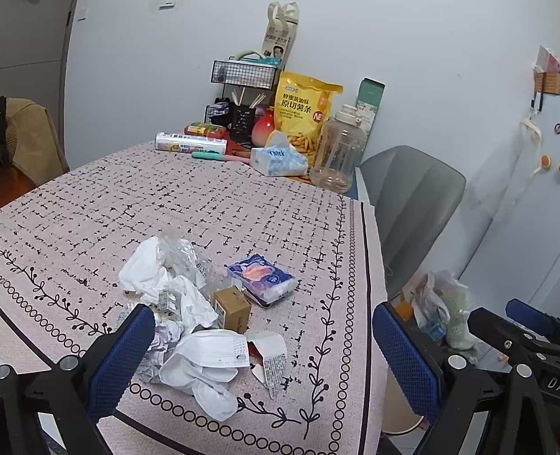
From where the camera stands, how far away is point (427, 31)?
31.07 inches

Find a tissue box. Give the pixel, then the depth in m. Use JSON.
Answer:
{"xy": [278, 160], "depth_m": 0.688}

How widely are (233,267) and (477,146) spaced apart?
1187mm

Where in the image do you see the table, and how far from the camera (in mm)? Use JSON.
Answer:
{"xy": [218, 202], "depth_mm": 519}

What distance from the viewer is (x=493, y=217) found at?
0.966 m

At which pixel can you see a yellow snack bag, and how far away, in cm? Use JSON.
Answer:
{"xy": [303, 109], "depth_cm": 80.9}

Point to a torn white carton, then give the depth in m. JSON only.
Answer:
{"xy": [269, 356], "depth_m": 0.232}

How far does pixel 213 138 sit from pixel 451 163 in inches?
38.84

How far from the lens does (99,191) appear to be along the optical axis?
1.466 ft

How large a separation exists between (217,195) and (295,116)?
0.433 m

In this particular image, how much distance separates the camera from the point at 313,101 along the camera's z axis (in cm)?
79.8

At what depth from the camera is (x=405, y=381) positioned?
0.264ft

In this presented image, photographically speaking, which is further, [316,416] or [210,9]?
[210,9]

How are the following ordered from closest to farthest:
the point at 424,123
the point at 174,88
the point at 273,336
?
the point at 273,336, the point at 424,123, the point at 174,88

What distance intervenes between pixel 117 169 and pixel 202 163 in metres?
0.224

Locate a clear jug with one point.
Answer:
(336, 153)

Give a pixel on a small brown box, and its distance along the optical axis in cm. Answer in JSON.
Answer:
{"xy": [232, 312], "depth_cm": 24.6}

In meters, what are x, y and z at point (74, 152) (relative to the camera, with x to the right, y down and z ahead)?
(-1.414, -0.530, 1.458)

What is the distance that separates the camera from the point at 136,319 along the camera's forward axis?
9.3cm

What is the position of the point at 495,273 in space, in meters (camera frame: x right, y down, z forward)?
(0.959, 0.199, 0.925)

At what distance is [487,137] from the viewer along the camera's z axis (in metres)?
0.911

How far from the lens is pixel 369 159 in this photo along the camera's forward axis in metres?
1.070

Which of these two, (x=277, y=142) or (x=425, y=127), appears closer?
(x=277, y=142)
